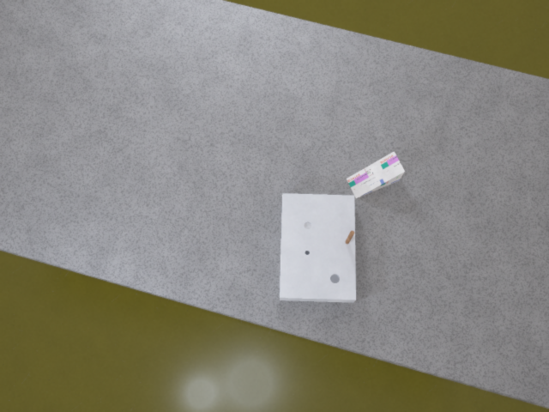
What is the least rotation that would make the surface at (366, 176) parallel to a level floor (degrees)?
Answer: Around 28 degrees.
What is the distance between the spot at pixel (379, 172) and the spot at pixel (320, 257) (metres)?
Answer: Around 0.201 m.
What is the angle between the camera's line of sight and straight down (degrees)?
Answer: Around 18 degrees.
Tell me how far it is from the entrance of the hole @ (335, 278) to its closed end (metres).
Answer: Around 0.012 m.
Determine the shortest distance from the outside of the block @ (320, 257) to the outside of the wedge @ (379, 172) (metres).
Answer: Around 0.010 m.
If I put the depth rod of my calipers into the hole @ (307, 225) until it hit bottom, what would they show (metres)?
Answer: Around 0.003 m.
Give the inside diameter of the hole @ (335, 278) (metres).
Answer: Around 0.017 m.
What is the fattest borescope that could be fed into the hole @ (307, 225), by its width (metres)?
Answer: Around 0.014 m.
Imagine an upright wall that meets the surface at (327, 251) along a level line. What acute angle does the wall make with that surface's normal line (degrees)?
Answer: Around 0 degrees.
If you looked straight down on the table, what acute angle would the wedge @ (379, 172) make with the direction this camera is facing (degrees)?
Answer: Around 66 degrees.
